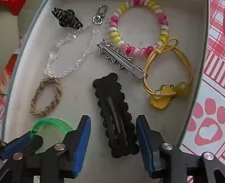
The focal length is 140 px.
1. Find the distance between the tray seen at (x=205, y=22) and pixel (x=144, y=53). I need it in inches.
about 2.6 inches
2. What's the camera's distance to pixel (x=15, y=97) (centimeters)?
about 17.8 centimeters
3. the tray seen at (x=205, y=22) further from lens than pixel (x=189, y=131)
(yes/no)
no
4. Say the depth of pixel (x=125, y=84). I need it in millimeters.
about 142 millimeters
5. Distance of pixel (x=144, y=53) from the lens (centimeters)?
about 13.2 centimeters
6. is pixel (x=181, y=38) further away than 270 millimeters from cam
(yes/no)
no
